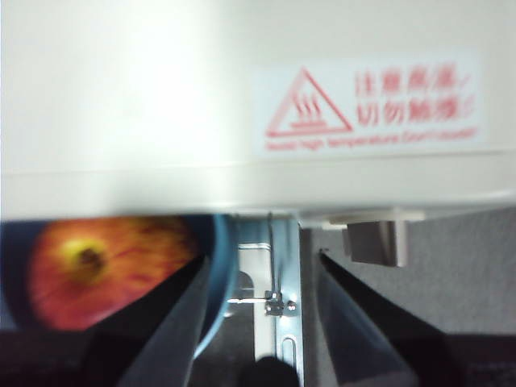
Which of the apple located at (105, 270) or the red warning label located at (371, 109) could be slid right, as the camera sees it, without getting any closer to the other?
the red warning label
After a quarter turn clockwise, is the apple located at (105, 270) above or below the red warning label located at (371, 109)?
above
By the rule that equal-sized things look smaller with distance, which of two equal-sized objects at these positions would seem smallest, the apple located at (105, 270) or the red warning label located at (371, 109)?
the apple
